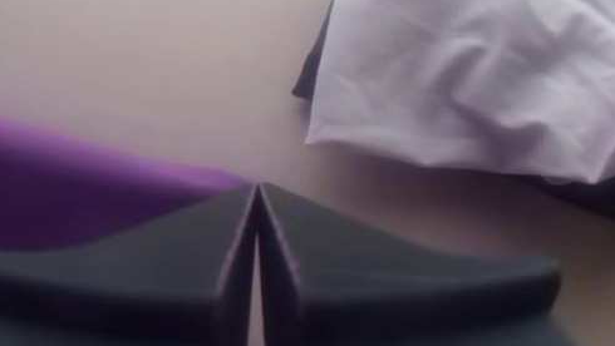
depth to pixel <93, 24> (millimeters): 358
the pale cloth at <524, 45> distance from viewpoint (millimeters): 191
depth at pixel <599, 68> (millimeters): 172
shallower of pixel <369, 18> and pixel <301, 182>: pixel <369, 18>
camera-to-pixel <313, 193> distance (millimeters): 275
pixel <318, 191> distance to camera (millimeters): 274
pixel <364, 218> z-depth (millimeters): 265
